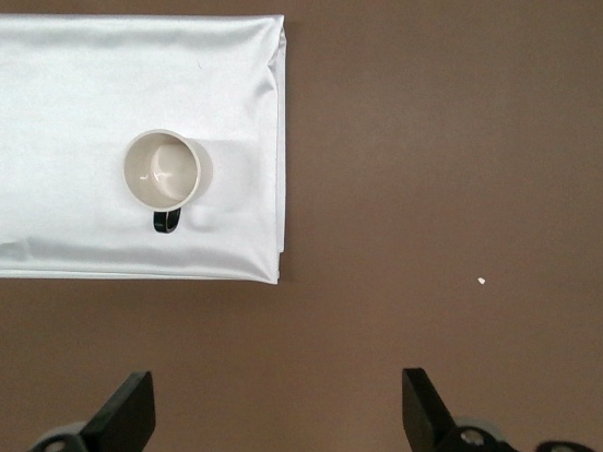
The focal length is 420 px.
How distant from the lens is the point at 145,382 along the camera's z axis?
0.148 m

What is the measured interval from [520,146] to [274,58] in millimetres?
345

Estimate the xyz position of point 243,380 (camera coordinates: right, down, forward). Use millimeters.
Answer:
(-84, 223, 613)

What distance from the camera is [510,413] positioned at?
60.7 cm

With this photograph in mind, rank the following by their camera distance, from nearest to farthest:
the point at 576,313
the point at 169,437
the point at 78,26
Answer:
1. the point at 78,26
2. the point at 576,313
3. the point at 169,437

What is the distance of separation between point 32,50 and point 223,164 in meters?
0.291

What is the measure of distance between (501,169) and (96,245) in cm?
56.2

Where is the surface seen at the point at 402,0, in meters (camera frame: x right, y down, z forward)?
(0.131, -0.292, 0.538)

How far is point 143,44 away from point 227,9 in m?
0.119

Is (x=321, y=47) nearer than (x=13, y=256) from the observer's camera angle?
Yes

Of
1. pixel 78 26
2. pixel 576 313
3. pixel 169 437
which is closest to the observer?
pixel 78 26

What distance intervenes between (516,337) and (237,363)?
1.305ft

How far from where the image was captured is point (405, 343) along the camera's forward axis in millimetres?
598

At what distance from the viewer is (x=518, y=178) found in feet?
1.848

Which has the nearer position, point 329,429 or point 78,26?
point 78,26

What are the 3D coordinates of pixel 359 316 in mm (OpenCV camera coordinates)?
(82, 126, 595)

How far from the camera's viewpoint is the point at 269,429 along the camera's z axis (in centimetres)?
62.2

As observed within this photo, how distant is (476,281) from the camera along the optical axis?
583 millimetres

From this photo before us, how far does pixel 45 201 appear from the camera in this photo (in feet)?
1.906

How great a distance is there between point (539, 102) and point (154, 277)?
569mm

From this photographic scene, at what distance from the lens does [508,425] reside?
24.00 inches

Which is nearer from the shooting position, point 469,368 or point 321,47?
point 321,47

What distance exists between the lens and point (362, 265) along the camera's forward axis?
1.920ft
